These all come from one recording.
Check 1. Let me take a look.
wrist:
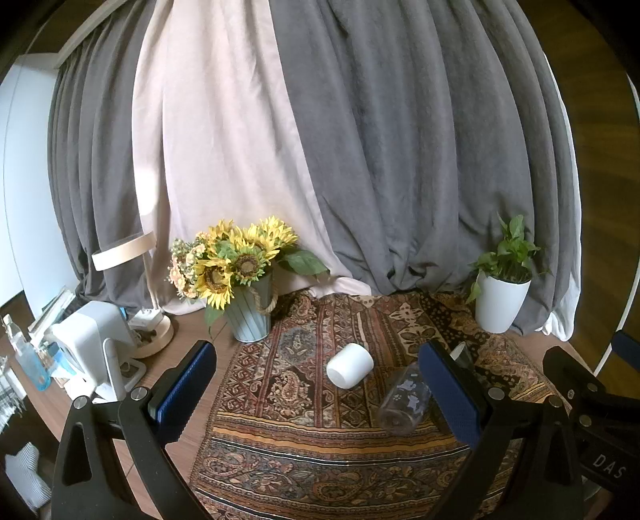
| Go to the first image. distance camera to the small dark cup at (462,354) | 37.0 centimetres |
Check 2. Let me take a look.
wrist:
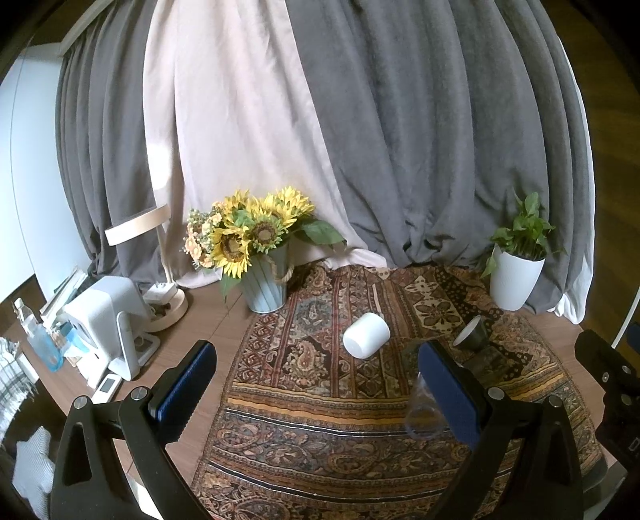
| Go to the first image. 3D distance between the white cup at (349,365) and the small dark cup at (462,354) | 20.9 centimetres |
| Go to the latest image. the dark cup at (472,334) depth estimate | 36.2 centimetres |
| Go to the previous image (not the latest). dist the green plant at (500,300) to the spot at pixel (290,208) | 52.4 centimetres |
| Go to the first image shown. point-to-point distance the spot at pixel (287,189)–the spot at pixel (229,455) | 52.9 centimetres |
